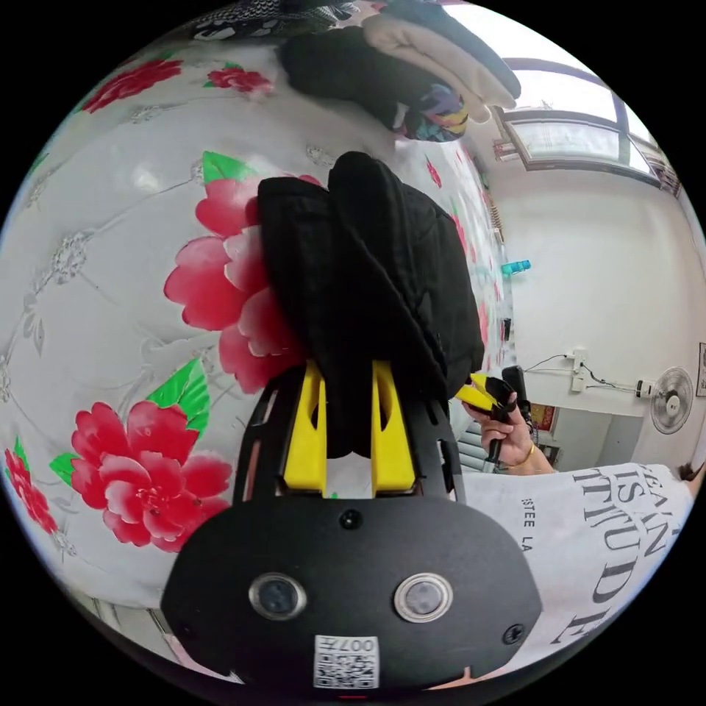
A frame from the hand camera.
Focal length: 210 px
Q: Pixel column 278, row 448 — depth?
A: Relative to the camera, pixel column 278, row 448 sits at a depth of 6.9 cm.
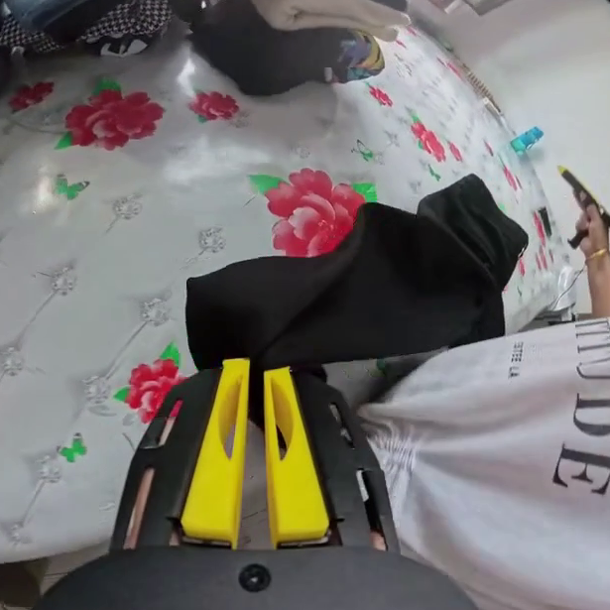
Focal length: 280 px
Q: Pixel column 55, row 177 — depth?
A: Relative to the camera, pixel column 55, row 177 sits at a depth of 25.3 cm.
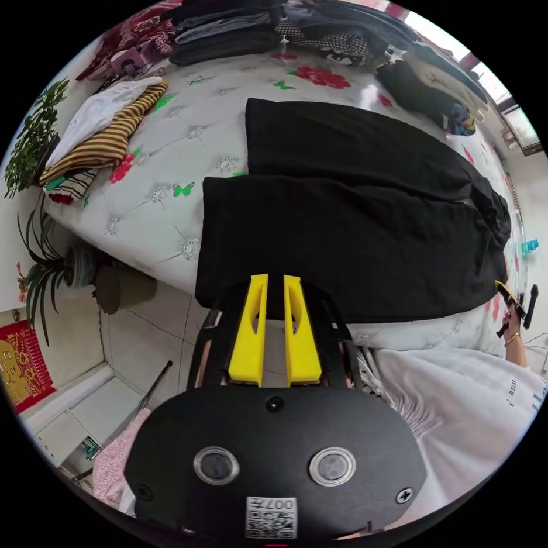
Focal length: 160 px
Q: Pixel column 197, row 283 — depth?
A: Relative to the camera, pixel column 197, row 283 sits at a depth of 21.0 cm.
